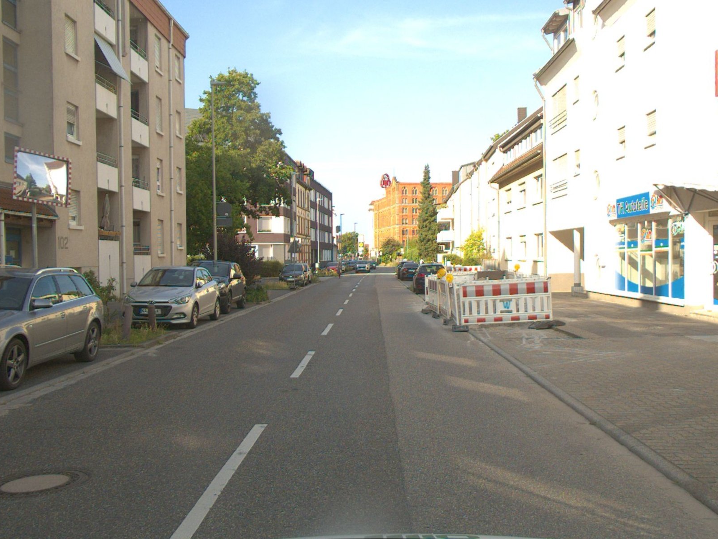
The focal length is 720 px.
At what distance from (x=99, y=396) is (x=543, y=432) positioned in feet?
17.9

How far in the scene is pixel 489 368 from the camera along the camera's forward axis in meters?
10.7

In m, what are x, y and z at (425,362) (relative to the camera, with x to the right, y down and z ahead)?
(1.06, 1.40, 11.43)

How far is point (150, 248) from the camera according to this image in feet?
108

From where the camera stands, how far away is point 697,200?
17587 millimetres

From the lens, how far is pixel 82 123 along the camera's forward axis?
83.9 feet

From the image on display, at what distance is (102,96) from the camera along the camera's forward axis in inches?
1079

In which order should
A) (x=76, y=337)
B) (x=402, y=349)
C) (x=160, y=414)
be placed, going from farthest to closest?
1. (x=402, y=349)
2. (x=76, y=337)
3. (x=160, y=414)

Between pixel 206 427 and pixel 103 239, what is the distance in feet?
78.2

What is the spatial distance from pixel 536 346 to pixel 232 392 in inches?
248

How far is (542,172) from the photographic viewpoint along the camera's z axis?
34.8 meters

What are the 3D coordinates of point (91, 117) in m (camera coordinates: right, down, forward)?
(-9.60, -5.23, 26.36)

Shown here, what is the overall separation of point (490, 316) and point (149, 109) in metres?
22.0

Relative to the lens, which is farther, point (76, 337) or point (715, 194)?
point (715, 194)

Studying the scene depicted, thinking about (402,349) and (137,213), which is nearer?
(402,349)

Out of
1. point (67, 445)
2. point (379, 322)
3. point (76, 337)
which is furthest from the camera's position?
point (379, 322)

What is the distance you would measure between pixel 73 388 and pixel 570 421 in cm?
638

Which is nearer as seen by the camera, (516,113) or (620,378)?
(620,378)

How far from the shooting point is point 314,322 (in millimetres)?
19164

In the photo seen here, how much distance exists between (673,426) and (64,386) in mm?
7537

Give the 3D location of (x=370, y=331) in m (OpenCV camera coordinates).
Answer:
(0.27, 1.35, 16.51)

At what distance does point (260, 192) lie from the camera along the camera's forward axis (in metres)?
59.8

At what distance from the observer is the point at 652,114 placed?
20358 mm
